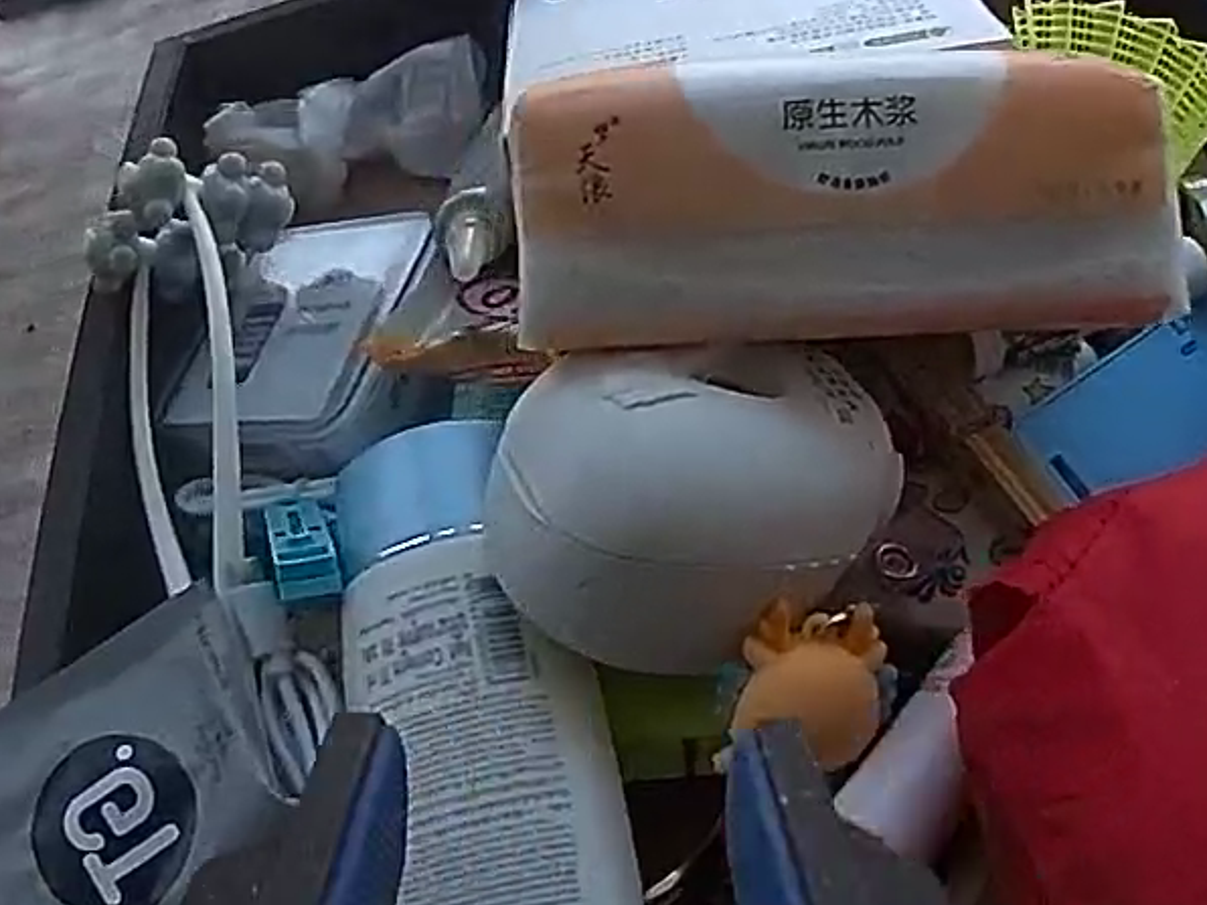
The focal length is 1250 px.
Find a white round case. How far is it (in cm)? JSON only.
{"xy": [693, 507], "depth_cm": 19.3}
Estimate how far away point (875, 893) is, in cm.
8.8
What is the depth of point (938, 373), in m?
0.24
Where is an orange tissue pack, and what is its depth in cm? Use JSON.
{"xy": [845, 213], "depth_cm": 19.1}
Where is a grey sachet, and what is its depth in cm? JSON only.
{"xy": [116, 800], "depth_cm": 22.5}
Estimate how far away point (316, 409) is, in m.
0.28
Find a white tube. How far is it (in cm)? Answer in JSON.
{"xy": [511, 841], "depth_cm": 19.8}
